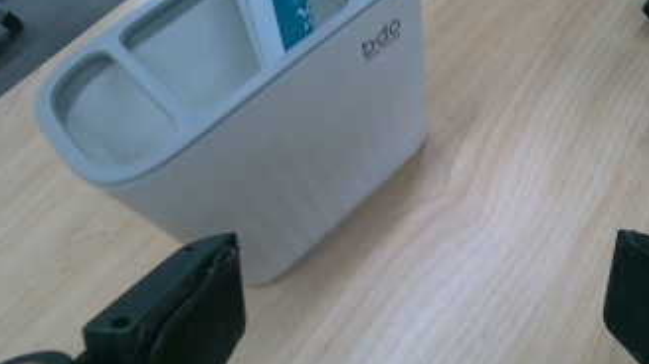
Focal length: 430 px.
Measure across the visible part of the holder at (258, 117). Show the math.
True span ≈ 17.0 cm
Edge pixels: (46, 137), (424, 137)
Span in the image = 424 - 46 = 378 px
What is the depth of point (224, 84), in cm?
20.8
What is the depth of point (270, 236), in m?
0.20
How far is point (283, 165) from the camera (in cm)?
17.3
